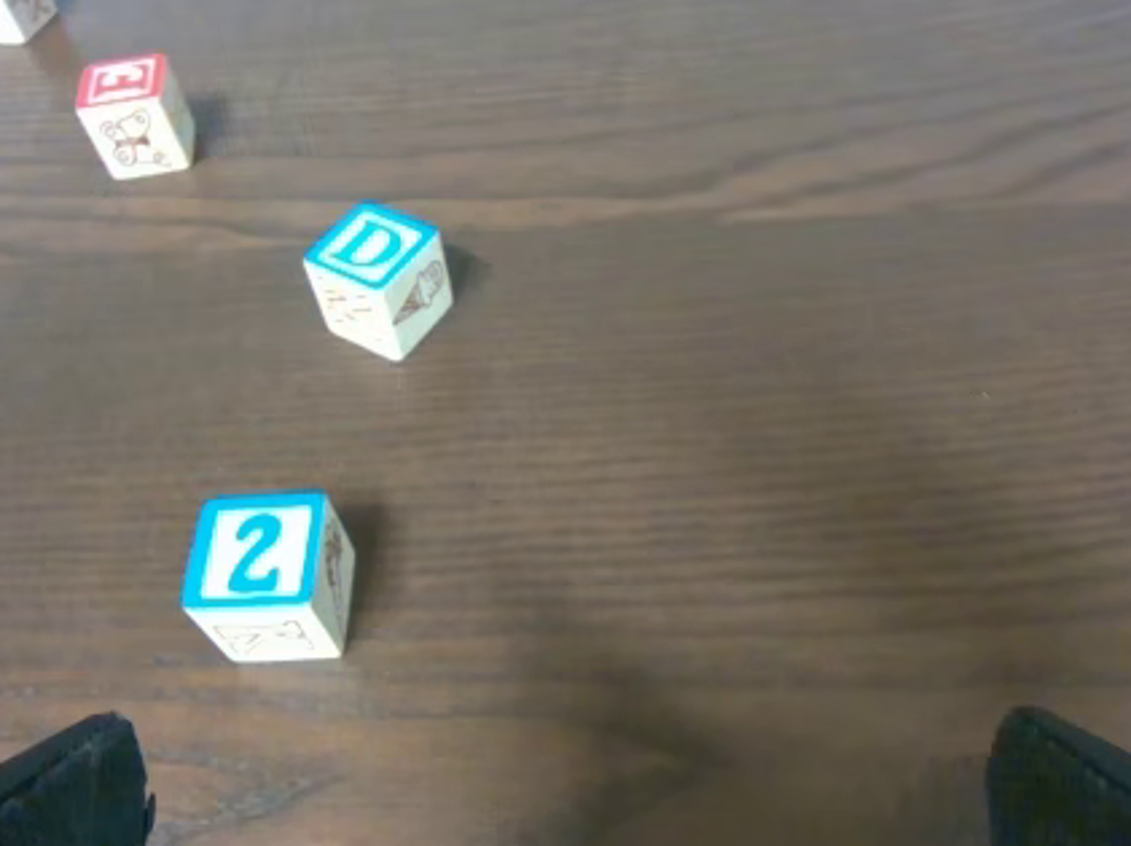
Nearer to camera: the block at (272, 549), or the cube at (135, 114)?
the block
Tell me the width of the cube at (135, 114) in the real world.
0.035 metres
